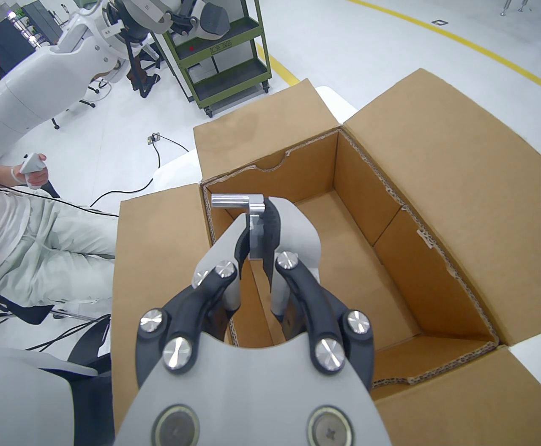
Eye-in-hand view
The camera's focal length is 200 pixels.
pixel (184, 130) depth from viewpoint (metres):
1.6
pixel (145, 201) depth (from camera) (metres):
0.3
sensor-to-pixel (229, 81) distance (metres):
1.5
pixel (343, 53) camera depth (metres):
1.6
lens-to-pixel (190, 84) distance (metres):
1.4
3D dist pixel (343, 53) to pixel (145, 201) (metres):
2.1
camera range to pixel (215, 211) (metres):
0.3
